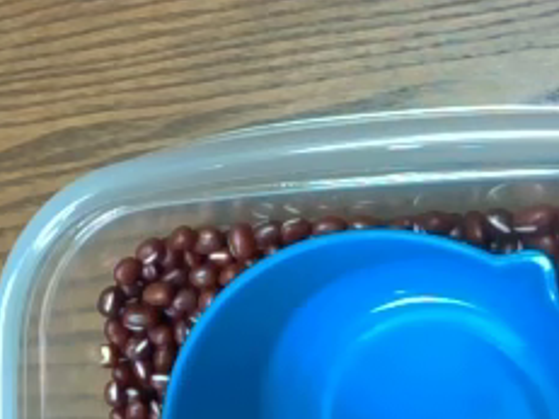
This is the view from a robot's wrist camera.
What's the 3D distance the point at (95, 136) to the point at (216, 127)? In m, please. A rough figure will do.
0.04m
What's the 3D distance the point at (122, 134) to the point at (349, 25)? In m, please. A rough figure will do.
0.08m
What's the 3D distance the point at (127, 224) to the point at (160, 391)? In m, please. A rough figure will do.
0.04m
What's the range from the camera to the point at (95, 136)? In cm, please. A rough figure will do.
25cm
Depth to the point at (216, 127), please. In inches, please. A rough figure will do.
9in
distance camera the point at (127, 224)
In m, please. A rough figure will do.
0.17m
